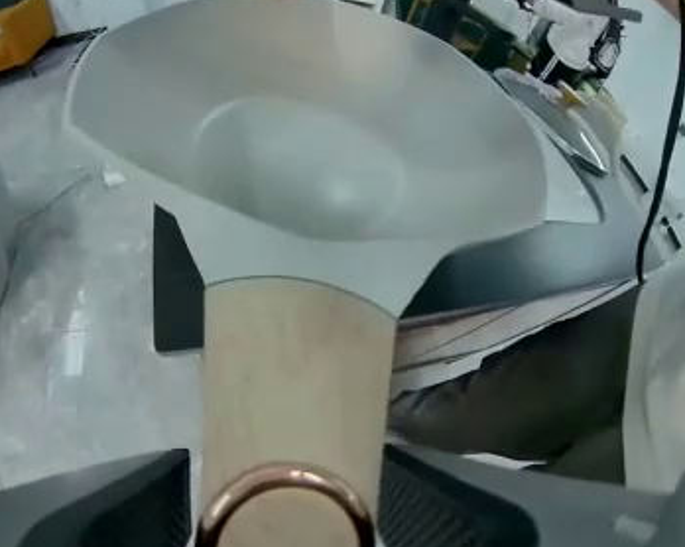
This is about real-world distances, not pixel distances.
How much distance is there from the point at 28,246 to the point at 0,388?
55.6 centimetres

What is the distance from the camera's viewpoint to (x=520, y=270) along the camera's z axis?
0.781ft

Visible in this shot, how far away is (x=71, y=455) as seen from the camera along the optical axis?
523 mm

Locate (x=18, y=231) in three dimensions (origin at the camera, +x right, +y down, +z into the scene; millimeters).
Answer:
(-1262, -209, 744)

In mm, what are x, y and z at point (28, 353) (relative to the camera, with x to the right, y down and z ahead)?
(-986, 244, 590)

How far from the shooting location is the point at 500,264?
0.772 feet

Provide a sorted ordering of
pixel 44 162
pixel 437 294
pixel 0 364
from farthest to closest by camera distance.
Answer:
1. pixel 44 162
2. pixel 0 364
3. pixel 437 294

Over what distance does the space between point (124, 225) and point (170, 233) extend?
1.050m

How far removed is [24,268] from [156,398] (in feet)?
2.430

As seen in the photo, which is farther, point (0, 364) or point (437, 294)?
point (0, 364)

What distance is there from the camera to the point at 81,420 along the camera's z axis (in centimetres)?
58.2

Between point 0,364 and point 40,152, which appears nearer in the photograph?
point 0,364

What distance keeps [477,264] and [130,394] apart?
915 mm

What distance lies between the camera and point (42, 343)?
62.5cm

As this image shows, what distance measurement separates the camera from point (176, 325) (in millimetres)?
142

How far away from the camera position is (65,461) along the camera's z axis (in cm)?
50.7

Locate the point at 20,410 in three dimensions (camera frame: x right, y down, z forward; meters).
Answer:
(-0.952, 0.411, 0.504)

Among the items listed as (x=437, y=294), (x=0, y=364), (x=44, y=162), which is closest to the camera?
(x=437, y=294)

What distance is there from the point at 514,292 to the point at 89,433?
1.014m

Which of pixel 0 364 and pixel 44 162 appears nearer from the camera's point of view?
pixel 0 364

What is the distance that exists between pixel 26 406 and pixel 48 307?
0.342 m

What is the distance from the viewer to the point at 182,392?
0.737m

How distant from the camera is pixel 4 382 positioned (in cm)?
51.4
